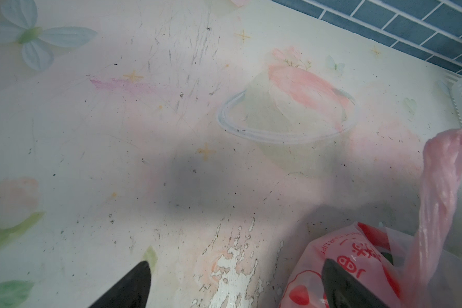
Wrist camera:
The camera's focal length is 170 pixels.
Query: If I slice the image with a vertical cut through the gripper, which piece, left or right, would contain the pale butterfly motif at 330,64?
Result: right
Query: To nudge the pale butterfly motif with the gripper, which way should the gripper head, left or right, from the camera's view?
Result: right
Query: Which way, right or left, should the plastic bag at 359,244 be pushed, as seen from the camera, to bring it to the middle of the picture?
Result: left
